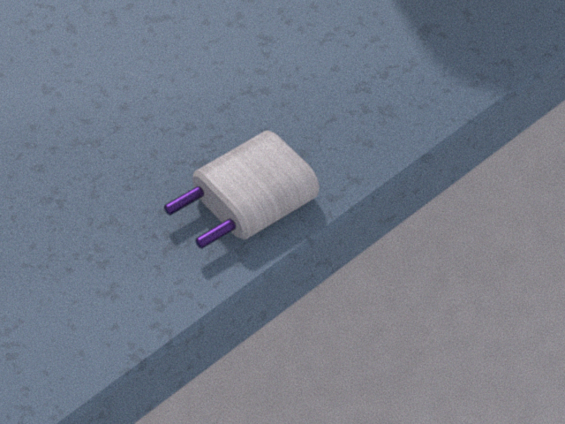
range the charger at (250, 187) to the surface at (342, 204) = 36 mm.
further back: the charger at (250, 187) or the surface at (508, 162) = The surface at (508, 162).
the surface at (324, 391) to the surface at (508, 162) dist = 294 mm.
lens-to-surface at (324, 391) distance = 1377 mm.
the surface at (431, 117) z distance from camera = 642 mm.
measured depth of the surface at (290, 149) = 612 mm.
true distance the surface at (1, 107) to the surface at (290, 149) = 116 mm.
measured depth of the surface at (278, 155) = 611 mm.
